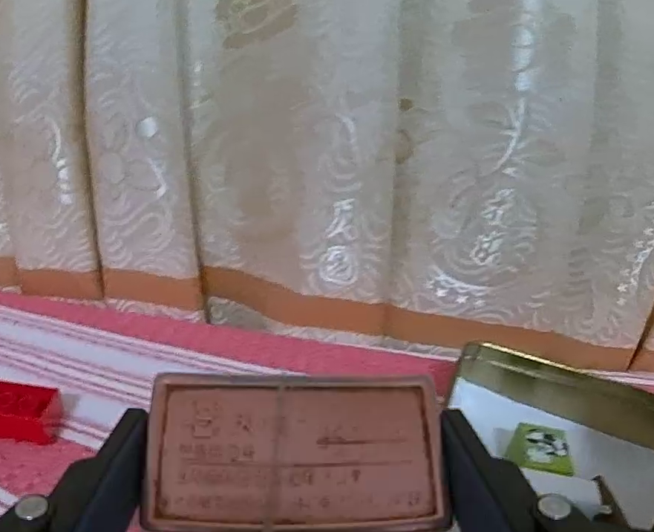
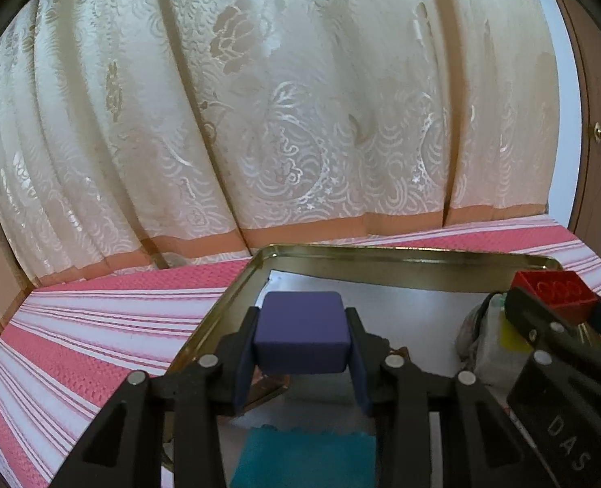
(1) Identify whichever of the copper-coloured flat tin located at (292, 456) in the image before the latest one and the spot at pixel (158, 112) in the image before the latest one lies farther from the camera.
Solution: spot at pixel (158, 112) in the image before the latest one
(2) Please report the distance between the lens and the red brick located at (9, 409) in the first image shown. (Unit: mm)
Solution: 204
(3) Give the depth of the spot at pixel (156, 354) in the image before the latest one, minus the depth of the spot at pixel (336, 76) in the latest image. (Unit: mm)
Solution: 114
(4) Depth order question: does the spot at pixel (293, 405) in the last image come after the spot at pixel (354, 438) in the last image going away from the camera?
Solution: Yes.
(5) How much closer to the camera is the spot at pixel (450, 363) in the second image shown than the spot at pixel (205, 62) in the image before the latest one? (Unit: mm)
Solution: 194
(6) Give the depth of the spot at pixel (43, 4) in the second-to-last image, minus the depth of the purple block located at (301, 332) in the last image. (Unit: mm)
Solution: 160
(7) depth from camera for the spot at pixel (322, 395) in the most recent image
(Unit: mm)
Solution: 142
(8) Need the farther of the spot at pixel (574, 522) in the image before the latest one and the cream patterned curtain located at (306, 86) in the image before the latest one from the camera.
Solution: cream patterned curtain located at (306, 86) in the image before the latest one
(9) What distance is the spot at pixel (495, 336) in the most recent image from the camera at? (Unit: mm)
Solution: 96
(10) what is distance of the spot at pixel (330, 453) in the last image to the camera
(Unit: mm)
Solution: 83
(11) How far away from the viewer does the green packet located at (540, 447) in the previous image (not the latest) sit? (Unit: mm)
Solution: 220
